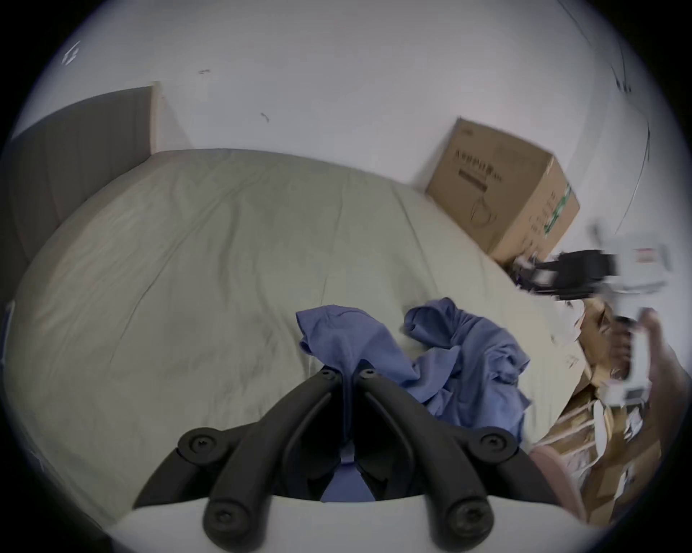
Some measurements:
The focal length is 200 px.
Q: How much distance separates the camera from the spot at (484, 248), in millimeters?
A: Approximately 700 millimeters.
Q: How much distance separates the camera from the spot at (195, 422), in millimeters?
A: Approximately 131 millimeters.
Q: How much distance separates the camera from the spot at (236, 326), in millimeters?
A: Approximately 223 millimeters.
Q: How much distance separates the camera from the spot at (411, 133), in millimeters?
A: Approximately 852 millimeters.
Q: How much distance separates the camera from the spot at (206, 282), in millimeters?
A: Approximately 248 millimeters.
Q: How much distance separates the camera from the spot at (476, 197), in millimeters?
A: Approximately 742 millimeters.
